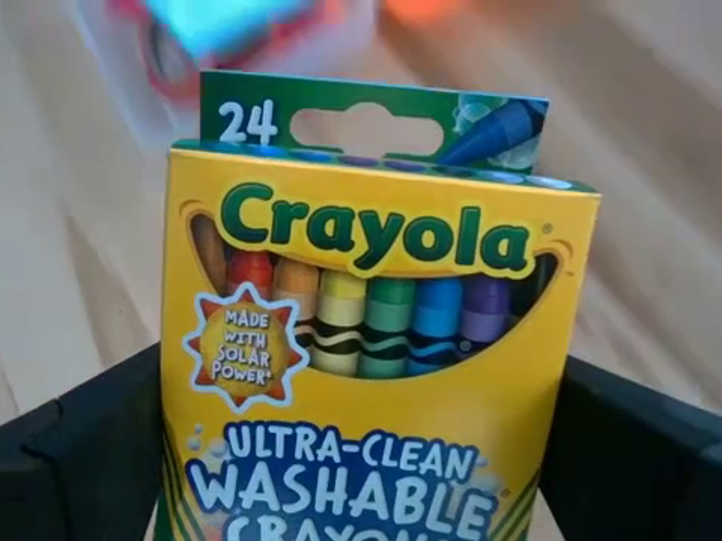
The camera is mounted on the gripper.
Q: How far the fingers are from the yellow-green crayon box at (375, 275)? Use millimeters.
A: My estimate: 38mm.
